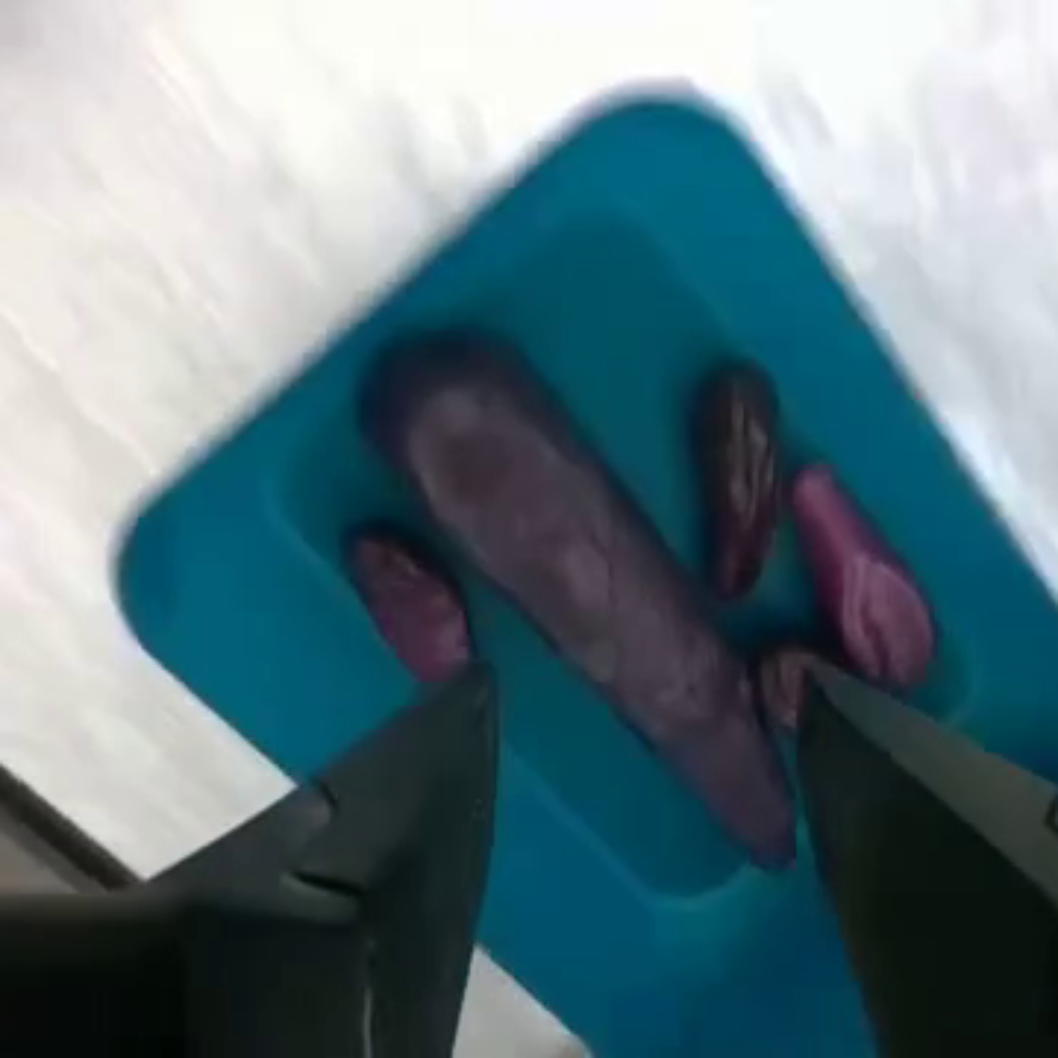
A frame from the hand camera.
(1) open gripper how much for the dark purple eggplant at <465, 424>, in millimeters? Use a full sentence.
Solution: To grasp the dark purple eggplant at <465, 424>, the gripper must open about 31 mm.
(2) Estimate the true distance between the teal bin at <695, 953> and the dark purple eggplant at <465, 424>. Give it in millimeters. Use a full sentence.
Solution: The distance from the teal bin at <695, 953> to the dark purple eggplant at <465, 424> is 148 mm.
(3) From where this photo was taken, how far away is the teal bin, in millimeters? Use a full sentence.
Solution: As far as I can tell, the teal bin is 236 mm from the camera.
